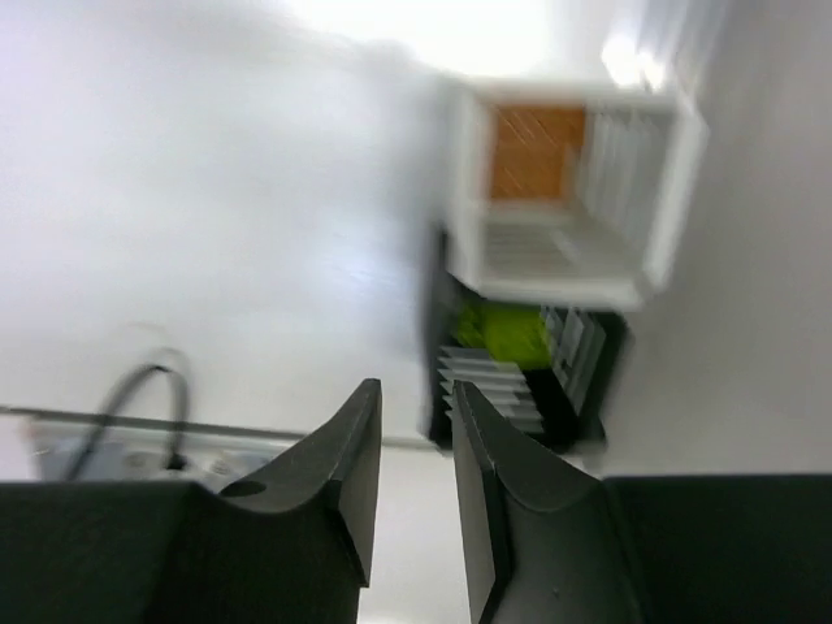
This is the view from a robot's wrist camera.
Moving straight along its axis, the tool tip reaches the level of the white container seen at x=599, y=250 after 111 mm.
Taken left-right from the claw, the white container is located 91 mm right.
